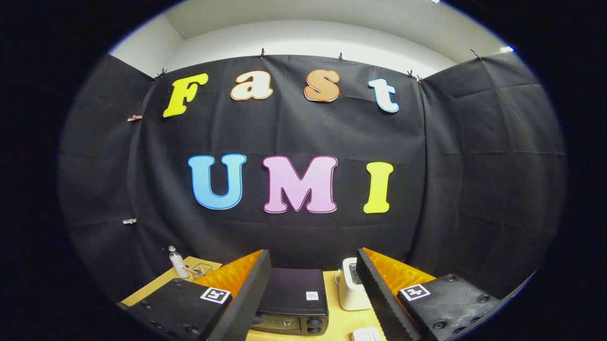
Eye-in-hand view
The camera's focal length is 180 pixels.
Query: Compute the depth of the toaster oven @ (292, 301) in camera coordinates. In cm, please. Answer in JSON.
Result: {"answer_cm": 29.3}
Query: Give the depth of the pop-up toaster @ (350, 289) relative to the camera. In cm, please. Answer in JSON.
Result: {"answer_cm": 37.5}
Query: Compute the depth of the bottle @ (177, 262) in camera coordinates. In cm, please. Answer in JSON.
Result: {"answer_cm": 51.2}
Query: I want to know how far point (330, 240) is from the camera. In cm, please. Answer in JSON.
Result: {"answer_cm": 83.9}
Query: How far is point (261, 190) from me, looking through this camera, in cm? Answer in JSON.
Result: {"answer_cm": 85.2}
